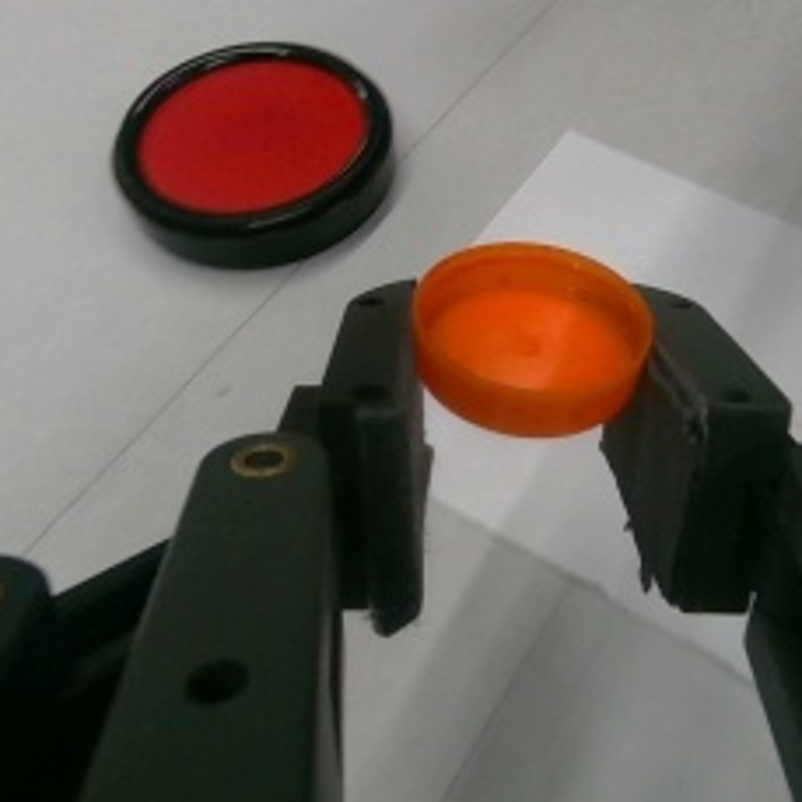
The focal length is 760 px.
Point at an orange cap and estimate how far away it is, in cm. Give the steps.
Position in the image: (530, 334)
Edge pixels: (418, 339), (653, 339)
Apparent size = 653 - 418 = 235 px
Actual size ≈ 2.3 cm
Distance = focal length · actual size / apparent size = 760 · 2.3 / 235 = 7.4 cm
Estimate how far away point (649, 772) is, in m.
0.12
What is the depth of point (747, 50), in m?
0.22
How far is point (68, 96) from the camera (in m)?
0.21
